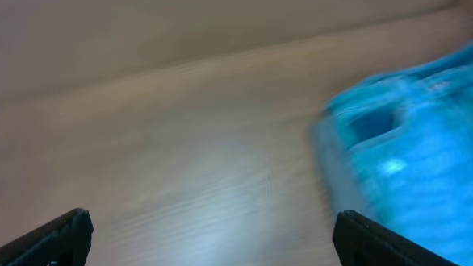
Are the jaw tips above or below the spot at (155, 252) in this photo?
In the photo, the jaw tips are above the spot at (155, 252).

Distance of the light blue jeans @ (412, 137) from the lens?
The camera sees the light blue jeans @ (412, 137) at a depth of 37.2 cm.

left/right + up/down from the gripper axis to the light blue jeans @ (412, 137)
Aligning the claw with the light blue jeans @ (412, 137) in gripper coordinates takes 28.6 cm to the right and 9.6 cm down.

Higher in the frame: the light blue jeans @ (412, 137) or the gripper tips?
The light blue jeans @ (412, 137) is higher in the frame.

